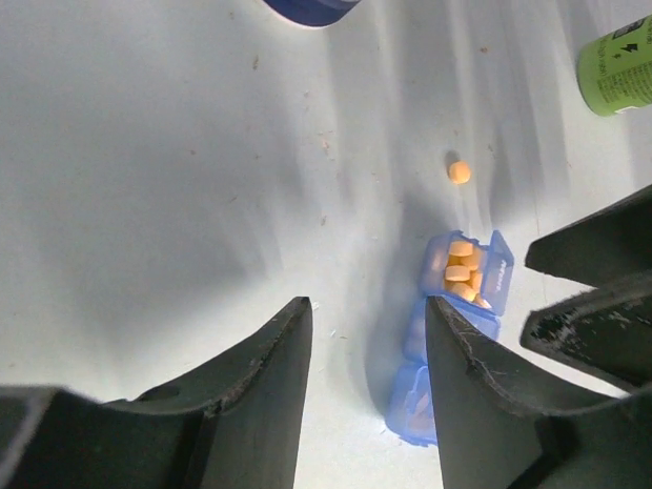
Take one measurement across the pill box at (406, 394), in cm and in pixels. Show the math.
Actual size ≈ 3.0 cm
Edges: (403, 365), (413, 444)
Size in the image = √((413 − 403)² + (444 − 365)²) = 80 px
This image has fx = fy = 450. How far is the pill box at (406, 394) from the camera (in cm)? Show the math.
Distance = focal length × actual size / size in the image = 450 × 3.0 / 80 = 16.9 cm
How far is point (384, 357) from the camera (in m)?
0.190
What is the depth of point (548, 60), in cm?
26.9
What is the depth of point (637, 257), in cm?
20.0
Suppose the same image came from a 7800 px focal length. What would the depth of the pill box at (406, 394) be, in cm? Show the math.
Distance = focal length × actual size / size in the image = 7800 × 3.0 / 80 = 292.5 cm
